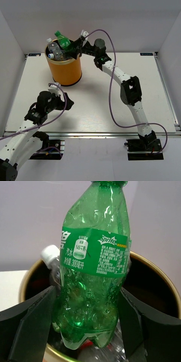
Query: camera-to-spot at 14,258 minus camera-to-white cap @ 49,254 (centimetres)? Return JSON.
Result: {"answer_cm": 38.1}
Query: How far away does the bin @ 160,275 sit from the point where this was shot (centimetres)? Return JSON.
Result: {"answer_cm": 23.6}
Query: The green bottle @ 93,275 is less than 7 cm from camera, true? Return JSON.
Result: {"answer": false}
Query: The spot at 88,284 is it farther from camera than the spot at 71,197? Return JSON.
Result: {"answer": false}
Query: Which object, the spot at 111,281 or the spot at 11,295, has more distance to the camera? Return JSON.
Result: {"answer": "spot at 11,295"}
Query: So how far is the spot at 14,258 from the green bottle @ 93,275 (centimetres)? Return JSON.
Result: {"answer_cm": 57.5}
Query: Can you tell how far the spot at 67,356 is from the camera (centimetres)? Return JSON.
Result: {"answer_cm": 13.8}
Query: Report the depth value at the spot at 151,213. Report lengths in centimetres. Return JSON.
Result: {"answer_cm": 47.2}
